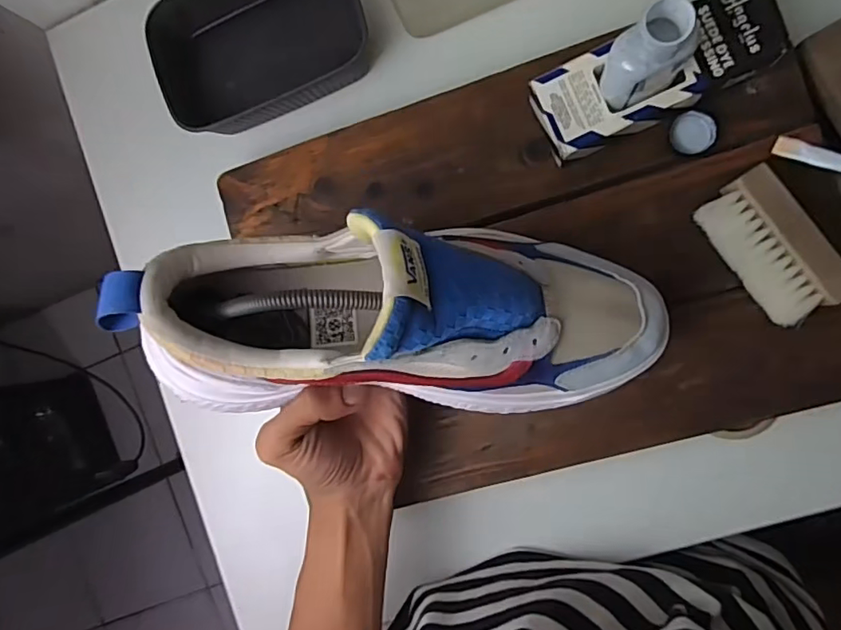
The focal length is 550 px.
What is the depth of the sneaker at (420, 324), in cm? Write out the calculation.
Edges: (97, 309), (670, 316)
True size across the view ≈ 30.1 cm
Apparent size = √((670 − 97)² + (316 − 309)²) = 573 px
Distance = focal length × true size / apparent size = 550 × 30.1 / 573 = 28.9 cm
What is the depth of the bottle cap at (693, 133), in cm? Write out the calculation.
Edges: (668, 133), (717, 133)
True size across the view ≈ 3.2 cm
Apparent size = 717 − 668 = 49 px
Distance = focal length × true size / apparent size = 550 × 3.2 / 49 = 35.9 cm
